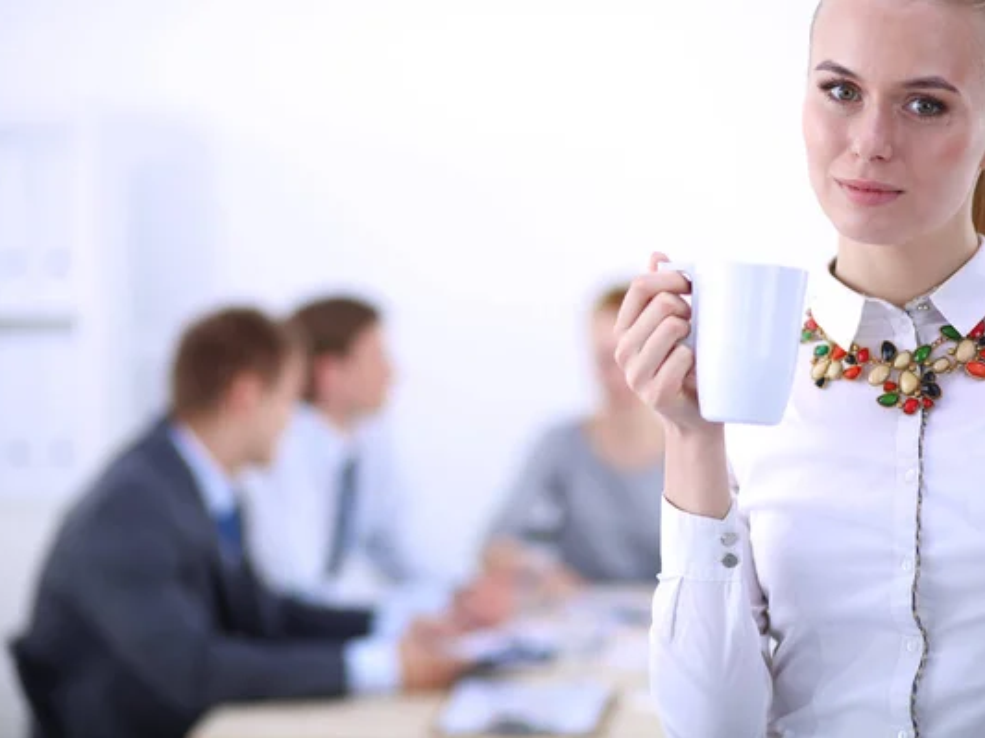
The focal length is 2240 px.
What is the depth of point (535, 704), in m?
2.903
